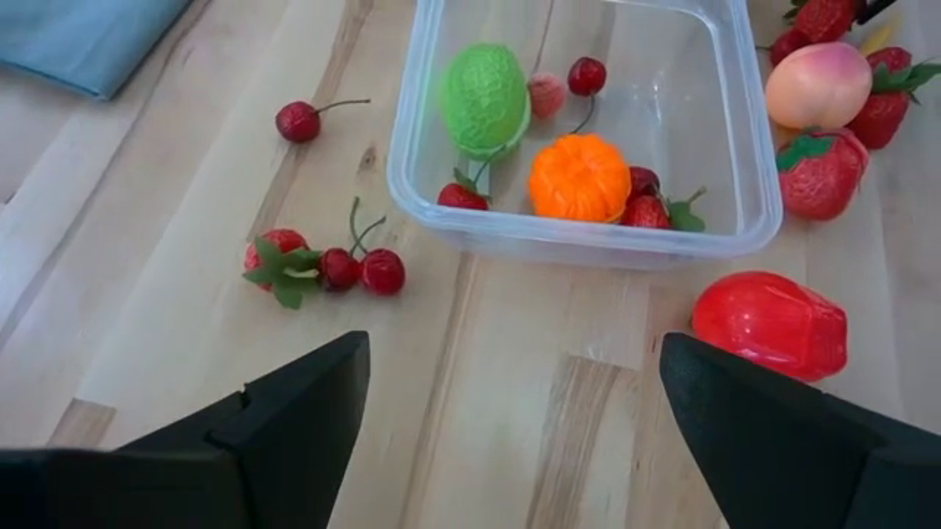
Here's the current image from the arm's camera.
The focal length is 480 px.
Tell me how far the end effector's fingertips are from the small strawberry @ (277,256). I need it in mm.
It's 153 millimetres.
